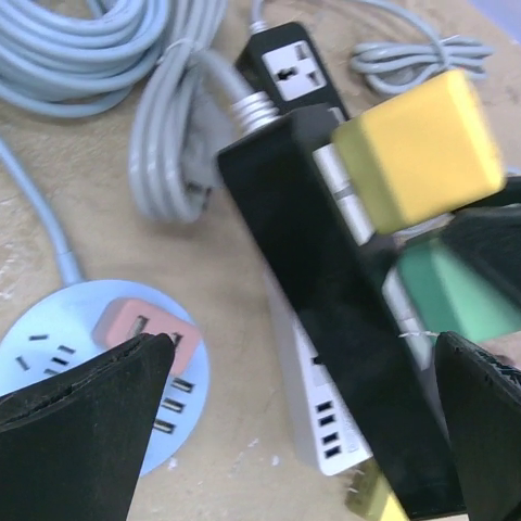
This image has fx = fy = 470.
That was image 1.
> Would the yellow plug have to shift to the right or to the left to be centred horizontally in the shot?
left
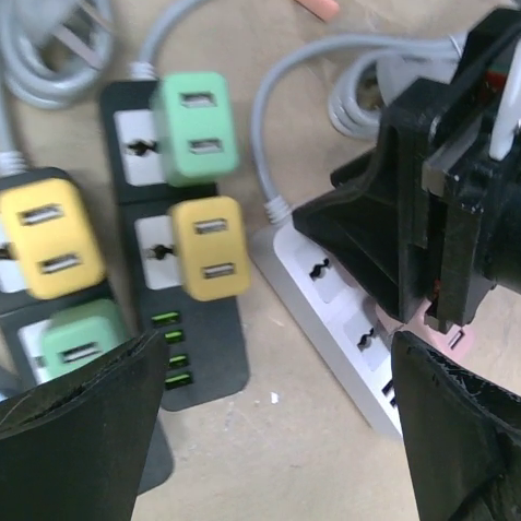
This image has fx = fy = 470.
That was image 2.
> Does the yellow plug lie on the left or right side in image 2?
left
